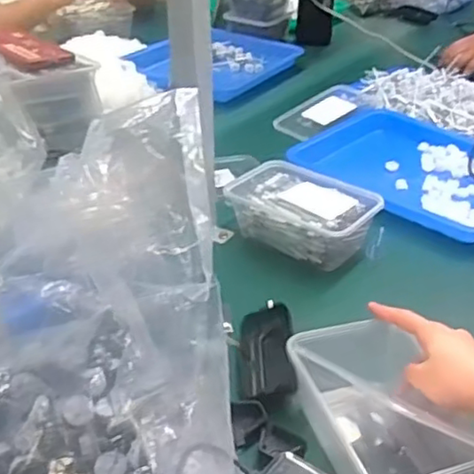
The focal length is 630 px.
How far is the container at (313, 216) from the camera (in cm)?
77.1
